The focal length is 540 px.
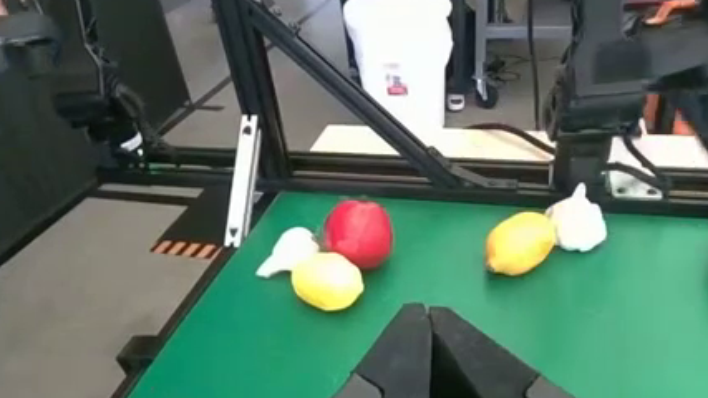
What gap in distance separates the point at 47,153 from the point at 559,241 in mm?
2409

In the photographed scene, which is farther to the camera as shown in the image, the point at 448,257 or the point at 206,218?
the point at 206,218

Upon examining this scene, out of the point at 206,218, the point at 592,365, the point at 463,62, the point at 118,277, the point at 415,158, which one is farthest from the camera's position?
the point at 463,62

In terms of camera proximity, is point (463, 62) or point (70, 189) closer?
point (70, 189)

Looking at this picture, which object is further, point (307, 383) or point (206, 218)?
point (206, 218)

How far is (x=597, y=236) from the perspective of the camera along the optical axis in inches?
20.07

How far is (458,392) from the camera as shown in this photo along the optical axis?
7.6 cm

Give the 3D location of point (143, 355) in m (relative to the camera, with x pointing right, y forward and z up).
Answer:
(-0.188, 0.481, -0.141)

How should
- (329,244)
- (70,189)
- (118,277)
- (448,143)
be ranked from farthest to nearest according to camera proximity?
(70,189) > (118,277) > (448,143) > (329,244)

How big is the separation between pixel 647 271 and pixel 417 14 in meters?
1.942

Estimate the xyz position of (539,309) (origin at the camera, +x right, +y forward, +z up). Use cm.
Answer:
(16.5, 46.5, -9.8)

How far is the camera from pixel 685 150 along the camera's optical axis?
2.122 feet

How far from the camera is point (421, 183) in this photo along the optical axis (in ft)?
2.104

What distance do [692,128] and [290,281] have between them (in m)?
0.371

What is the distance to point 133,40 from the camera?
2.771 meters

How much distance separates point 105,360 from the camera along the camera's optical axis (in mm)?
1652

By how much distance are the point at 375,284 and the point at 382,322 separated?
0.167 ft

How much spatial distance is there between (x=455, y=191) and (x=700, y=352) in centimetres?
29.5

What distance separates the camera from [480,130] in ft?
2.507

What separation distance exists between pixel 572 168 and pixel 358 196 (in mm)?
247

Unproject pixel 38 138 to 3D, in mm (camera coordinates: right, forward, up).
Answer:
(-1319, 2332, 250)

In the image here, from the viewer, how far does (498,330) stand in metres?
0.451

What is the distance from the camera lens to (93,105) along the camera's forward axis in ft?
2.245
